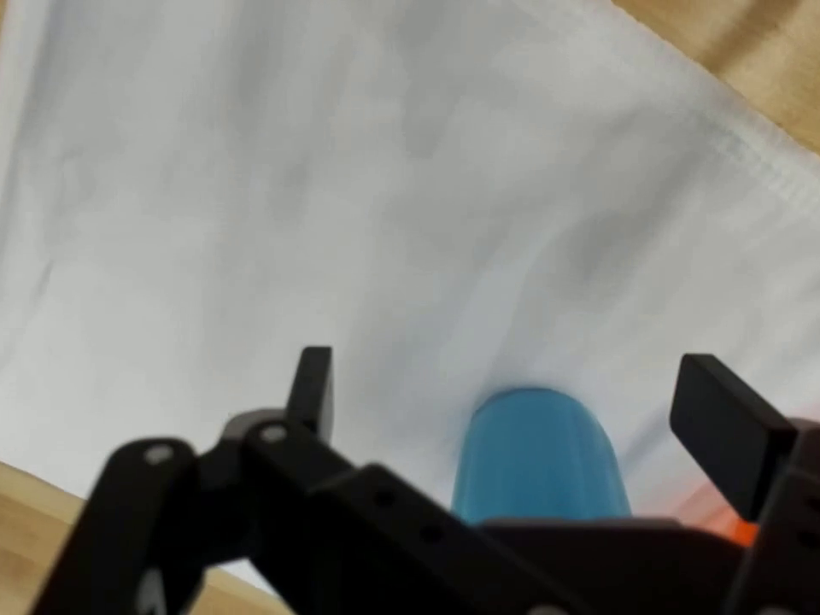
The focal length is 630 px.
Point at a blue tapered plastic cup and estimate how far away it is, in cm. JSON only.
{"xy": [538, 472], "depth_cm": 19.1}
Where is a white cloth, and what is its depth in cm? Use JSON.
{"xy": [450, 186], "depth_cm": 20.1}
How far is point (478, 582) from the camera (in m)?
0.07
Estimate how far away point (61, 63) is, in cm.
19.9
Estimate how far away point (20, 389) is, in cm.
28.4
